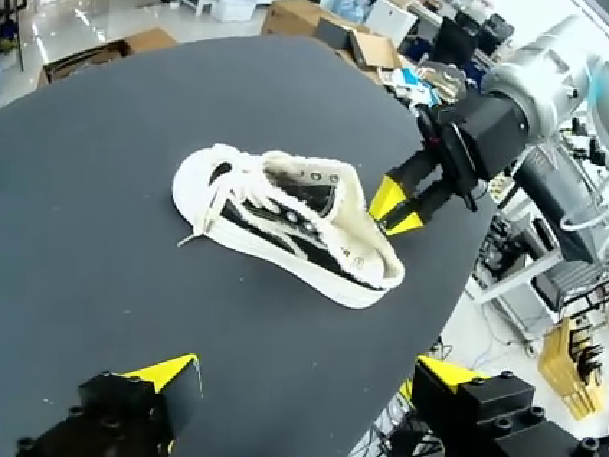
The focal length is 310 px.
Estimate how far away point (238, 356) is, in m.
0.260
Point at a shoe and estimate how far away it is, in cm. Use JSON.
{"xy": [284, 225], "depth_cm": 26.8}
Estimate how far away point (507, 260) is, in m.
1.623
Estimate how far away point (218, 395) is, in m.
0.236
